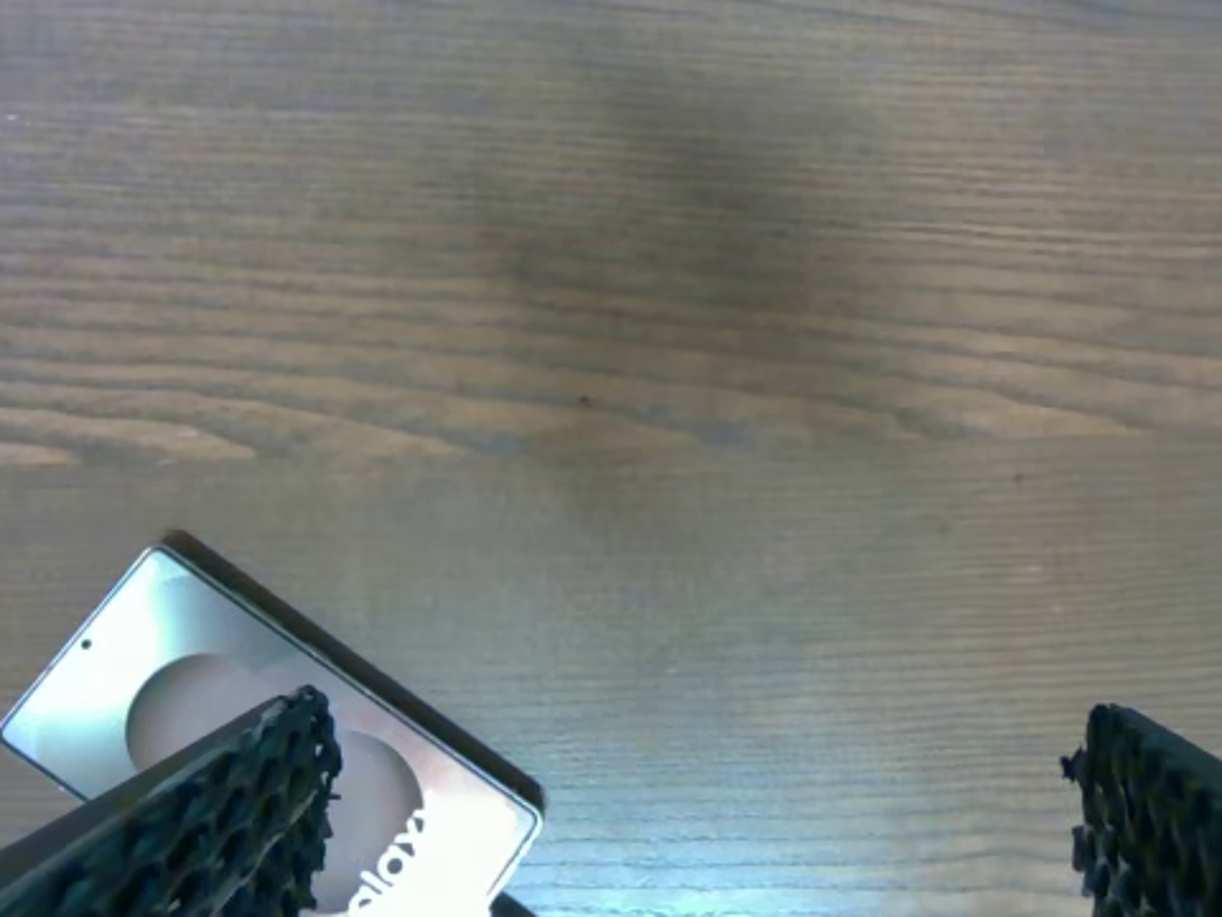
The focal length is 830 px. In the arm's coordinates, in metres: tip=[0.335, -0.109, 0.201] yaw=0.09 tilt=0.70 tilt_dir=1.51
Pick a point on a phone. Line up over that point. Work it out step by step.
Phone: pixel (194, 645)
Spot straight below the gripper: (645, 687)
Offset right in the picture: about -0.150 m
Offset up in the picture: about 0.013 m
Picture right, in the arm's axes = (cos(yaw), sin(yaw)) = (cos(0.09), sin(0.09)) = (0.996, 0.090)
Picture up, in the arm's axes = (-sin(yaw), cos(yaw)) = (-0.090, 0.996)
Move = offset right * picture right + offset up * picture up = -0.150 * (0.996, 0.090) + 0.013 * (-0.090, 0.996) = (-0.151, -0.001) m
Goal = tip + move = (0.335, -0.109) + (-0.151, -0.001) = (0.184, -0.110) m
Length of the move = sqrt((-0.151)^2 + (-0.001)^2) = 0.151 m
Lined up to begin with (within 0.02 m)? 0.151 >= 0.02, so no
